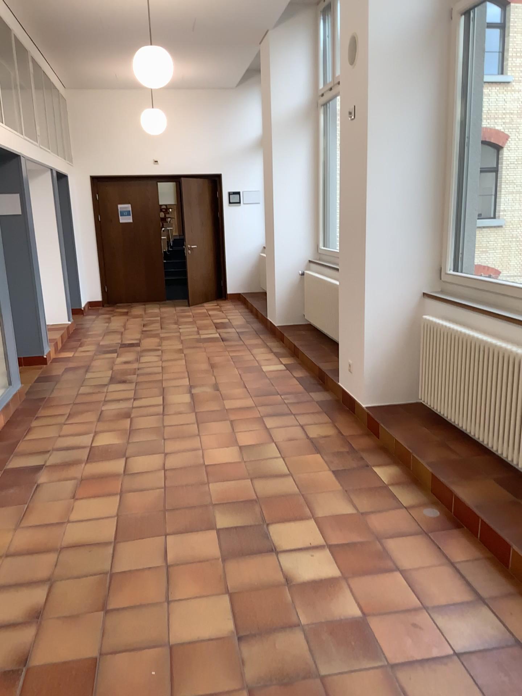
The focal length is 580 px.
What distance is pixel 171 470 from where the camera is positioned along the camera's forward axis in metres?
3.57

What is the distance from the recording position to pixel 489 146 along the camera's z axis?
156 inches

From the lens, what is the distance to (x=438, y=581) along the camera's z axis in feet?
8.06

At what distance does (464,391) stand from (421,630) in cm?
165

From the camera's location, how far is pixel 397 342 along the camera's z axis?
4.17 meters

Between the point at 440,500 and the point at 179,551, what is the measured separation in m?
1.38

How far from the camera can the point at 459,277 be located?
4039 millimetres

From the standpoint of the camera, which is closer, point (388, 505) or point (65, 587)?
point (65, 587)

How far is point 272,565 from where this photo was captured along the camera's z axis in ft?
8.51

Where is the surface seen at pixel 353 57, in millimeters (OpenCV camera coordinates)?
(632, -1913, 3906)

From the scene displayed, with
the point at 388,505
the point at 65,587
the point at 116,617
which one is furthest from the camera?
the point at 388,505

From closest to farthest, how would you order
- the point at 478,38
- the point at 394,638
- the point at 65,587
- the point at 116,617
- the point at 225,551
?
the point at 394,638 → the point at 116,617 → the point at 65,587 → the point at 225,551 → the point at 478,38

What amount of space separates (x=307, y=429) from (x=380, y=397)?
0.62 meters

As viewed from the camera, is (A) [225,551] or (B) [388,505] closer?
(A) [225,551]

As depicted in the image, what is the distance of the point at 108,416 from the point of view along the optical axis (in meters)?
4.60

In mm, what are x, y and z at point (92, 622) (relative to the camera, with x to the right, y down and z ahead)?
(-653, 1101, 2256)

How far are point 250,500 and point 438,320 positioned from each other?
5.45 feet

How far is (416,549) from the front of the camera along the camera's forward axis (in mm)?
2697

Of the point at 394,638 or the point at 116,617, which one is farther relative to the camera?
the point at 116,617

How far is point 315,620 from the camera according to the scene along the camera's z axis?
224 centimetres

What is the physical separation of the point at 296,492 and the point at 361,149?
7.64 feet

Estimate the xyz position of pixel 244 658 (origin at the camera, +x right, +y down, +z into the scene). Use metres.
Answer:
(-0.05, 1.13, 2.06)

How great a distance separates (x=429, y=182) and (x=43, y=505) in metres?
3.19
